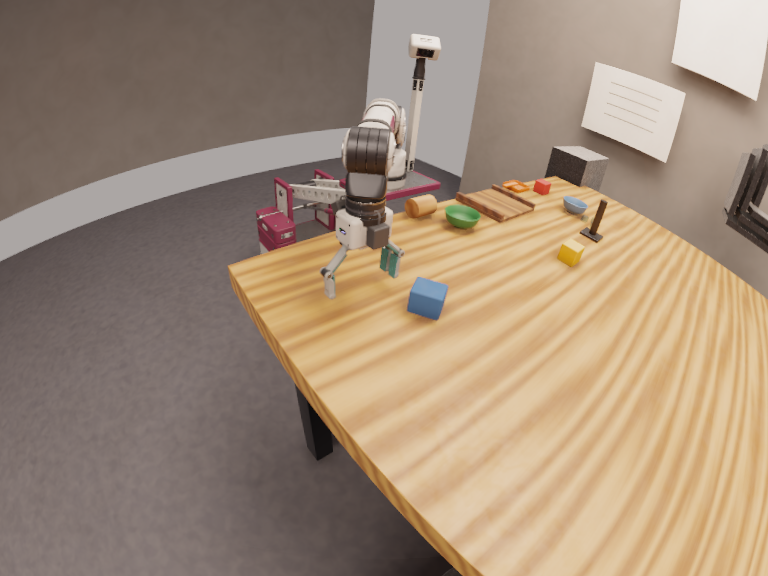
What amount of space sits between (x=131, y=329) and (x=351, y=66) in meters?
5.071

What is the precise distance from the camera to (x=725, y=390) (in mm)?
477

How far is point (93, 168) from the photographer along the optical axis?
10.219ft

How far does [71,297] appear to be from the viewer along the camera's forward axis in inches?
62.54

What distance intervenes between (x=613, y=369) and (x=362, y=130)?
59.6cm

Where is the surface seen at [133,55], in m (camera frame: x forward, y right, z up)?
(2.710, -3.031, 2.813)

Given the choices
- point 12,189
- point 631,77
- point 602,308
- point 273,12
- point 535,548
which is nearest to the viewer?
point 535,548

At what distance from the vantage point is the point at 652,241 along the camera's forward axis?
3.453ft

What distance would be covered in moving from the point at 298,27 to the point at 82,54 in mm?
2983

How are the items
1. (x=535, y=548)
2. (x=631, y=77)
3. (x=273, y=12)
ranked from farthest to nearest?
(x=273, y=12) > (x=631, y=77) > (x=535, y=548)

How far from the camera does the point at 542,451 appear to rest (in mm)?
405

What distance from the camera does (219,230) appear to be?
2338mm

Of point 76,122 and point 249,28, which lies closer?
point 76,122

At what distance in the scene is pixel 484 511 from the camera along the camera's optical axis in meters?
0.339

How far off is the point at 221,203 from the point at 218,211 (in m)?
0.167

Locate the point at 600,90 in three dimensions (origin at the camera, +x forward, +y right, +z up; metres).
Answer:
(1.587, 1.333, 1.216)

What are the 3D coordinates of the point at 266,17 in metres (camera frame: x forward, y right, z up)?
(3.490, -1.599, 3.681)

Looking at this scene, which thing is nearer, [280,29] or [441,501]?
[441,501]

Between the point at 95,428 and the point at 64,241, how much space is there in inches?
85.41

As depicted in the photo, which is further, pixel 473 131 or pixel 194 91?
pixel 194 91

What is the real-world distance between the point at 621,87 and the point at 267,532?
2745 mm

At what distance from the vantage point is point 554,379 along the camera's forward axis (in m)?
0.511

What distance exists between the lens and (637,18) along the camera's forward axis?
121.9 cm
